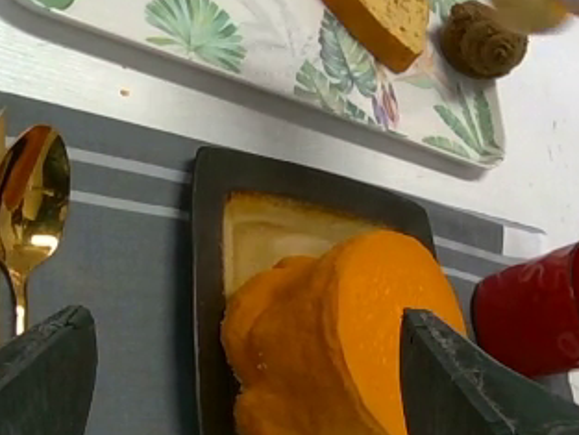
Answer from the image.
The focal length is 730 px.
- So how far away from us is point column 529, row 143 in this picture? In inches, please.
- 27.3 inches
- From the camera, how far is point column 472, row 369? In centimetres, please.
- 10.6 centimetres
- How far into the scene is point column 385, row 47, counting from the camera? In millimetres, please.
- 550 millimetres
